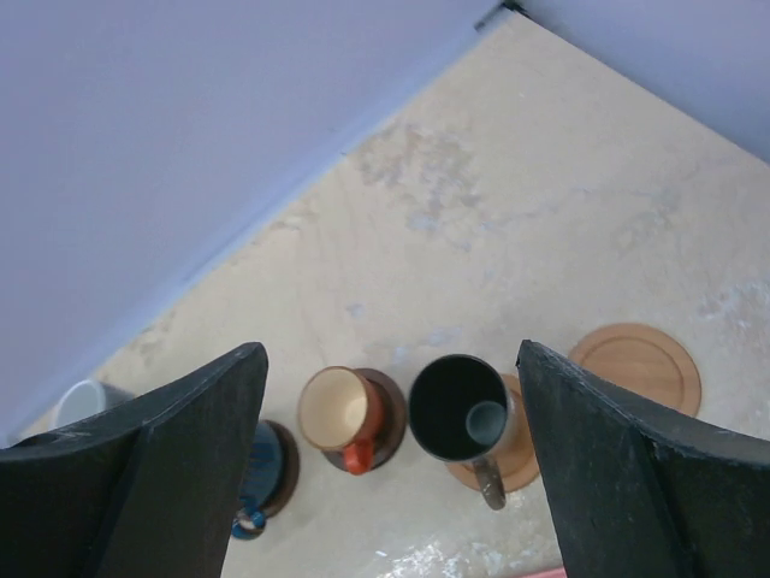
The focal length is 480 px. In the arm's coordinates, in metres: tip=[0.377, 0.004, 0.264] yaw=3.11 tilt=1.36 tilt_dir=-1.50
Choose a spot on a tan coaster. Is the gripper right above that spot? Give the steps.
Tan coaster: at (634, 355)
Where the gripper would land: (509, 434)
Gap right in the picture ≈ 0.077 m
Gap up in the picture ≈ 0.064 m
Picture right, in the arm's axes = (cos(yaw), sin(yaw)) = (cos(3.11), sin(3.11)) = (-1.000, 0.032)
Picture up, in the arm's axes = (-sin(yaw), cos(yaw)) = (-0.032, -1.000)
Move = gap right * picture right + gap up * picture up = 0.077 * (-1.000, 0.032) + 0.064 * (-0.032, -1.000) = (-0.079, -0.062) m
New position = tip + move = (0.377, 0.004) + (-0.079, -0.062) = (0.298, -0.058) m
Length of the move = sqrt((-0.079)^2 + (-0.062)^2) = 0.100 m
Lined up (within 0.02 m)? 0.100 >= 0.02, so no
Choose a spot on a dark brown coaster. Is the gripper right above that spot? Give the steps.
Dark brown coaster: at (389, 438)
Where the gripper would land: (509, 434)
Gap right in the picture ≈ -0.120 m
Gap up in the picture ≈ 0.019 m
Picture right, in the arm's axes = (cos(yaw), sin(yaw)) = (cos(3.11), sin(3.11)) = (-1.000, 0.032)
Picture up, in the arm's axes = (-sin(yaw), cos(yaw)) = (-0.032, -1.000)
Move = gap right * picture right + gap up * picture up = -0.120 * (-1.000, 0.032) + 0.019 * (-0.032, -1.000) = (0.119, -0.023) m
New position = tip + move = (0.377, 0.004) + (0.119, -0.023) = (0.496, -0.019) m
Length of the move = sqrt(0.119^2 + (-0.023)^2) = 0.121 m
Lined up (within 0.02 m)? 0.121 >= 0.02, so no
